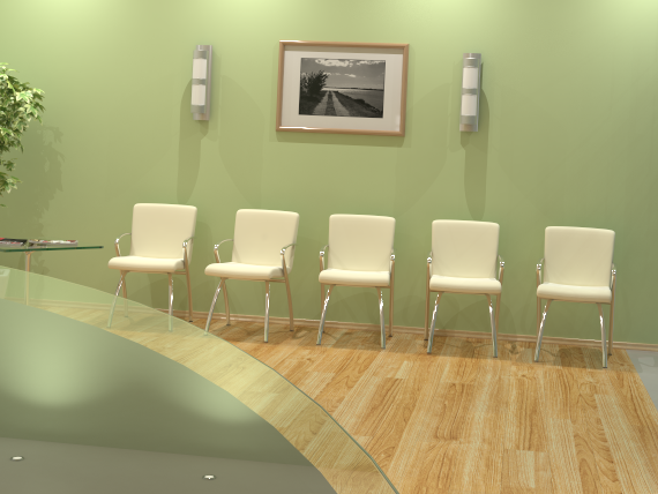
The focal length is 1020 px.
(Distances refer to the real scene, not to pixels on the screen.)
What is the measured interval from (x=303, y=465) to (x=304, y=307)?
7252mm

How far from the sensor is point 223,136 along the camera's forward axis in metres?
7.93

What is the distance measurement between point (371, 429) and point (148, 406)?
432 centimetres

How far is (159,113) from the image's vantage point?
8.00 meters

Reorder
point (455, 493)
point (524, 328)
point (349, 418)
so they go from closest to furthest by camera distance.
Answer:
point (455, 493), point (349, 418), point (524, 328)

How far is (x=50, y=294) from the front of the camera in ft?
4.44

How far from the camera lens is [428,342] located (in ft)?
23.1

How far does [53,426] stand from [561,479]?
3.92 m

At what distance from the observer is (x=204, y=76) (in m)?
7.79

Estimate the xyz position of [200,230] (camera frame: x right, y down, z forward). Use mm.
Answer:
(-1000, -134, 8023)

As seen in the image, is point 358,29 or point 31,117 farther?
point 31,117

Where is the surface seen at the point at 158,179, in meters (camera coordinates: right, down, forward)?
(-1.33, -0.53, 8.05)

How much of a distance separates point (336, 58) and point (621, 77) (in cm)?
212

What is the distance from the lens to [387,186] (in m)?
7.71

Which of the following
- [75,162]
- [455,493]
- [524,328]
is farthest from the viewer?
[75,162]

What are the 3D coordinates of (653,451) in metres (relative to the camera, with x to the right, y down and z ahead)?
(1.53, 0.96, 4.85)

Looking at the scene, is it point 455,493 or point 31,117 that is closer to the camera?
point 455,493

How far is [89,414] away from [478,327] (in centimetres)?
703

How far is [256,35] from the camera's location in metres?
7.81

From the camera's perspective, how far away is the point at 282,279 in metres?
7.46

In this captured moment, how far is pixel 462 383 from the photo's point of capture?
20.1 ft

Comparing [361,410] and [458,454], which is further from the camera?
[361,410]

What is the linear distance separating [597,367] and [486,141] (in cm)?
186
